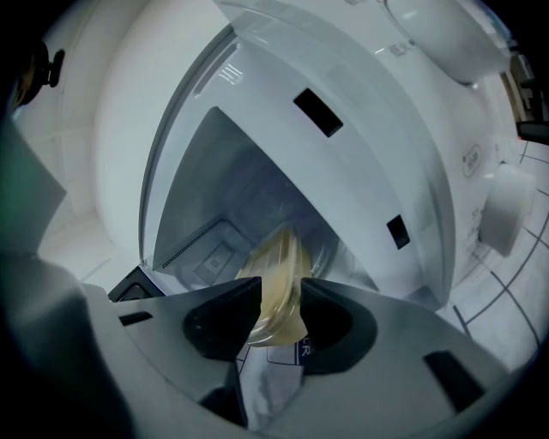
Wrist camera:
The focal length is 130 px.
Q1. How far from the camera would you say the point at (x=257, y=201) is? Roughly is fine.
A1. Approximately 38 cm

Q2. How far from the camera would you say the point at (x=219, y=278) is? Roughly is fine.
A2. Approximately 30 cm

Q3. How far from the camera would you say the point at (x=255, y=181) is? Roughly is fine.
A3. Approximately 35 cm

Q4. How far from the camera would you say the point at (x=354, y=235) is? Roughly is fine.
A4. Approximately 7 cm

